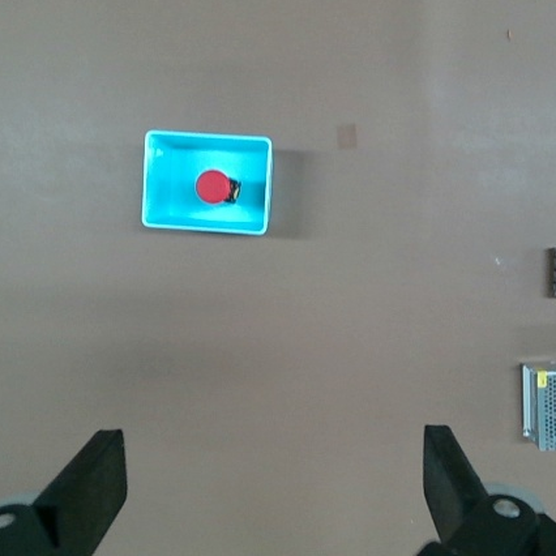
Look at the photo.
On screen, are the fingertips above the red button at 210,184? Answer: no
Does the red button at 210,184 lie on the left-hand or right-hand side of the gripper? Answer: left
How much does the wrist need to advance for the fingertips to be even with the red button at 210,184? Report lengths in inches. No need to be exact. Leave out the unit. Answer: 16
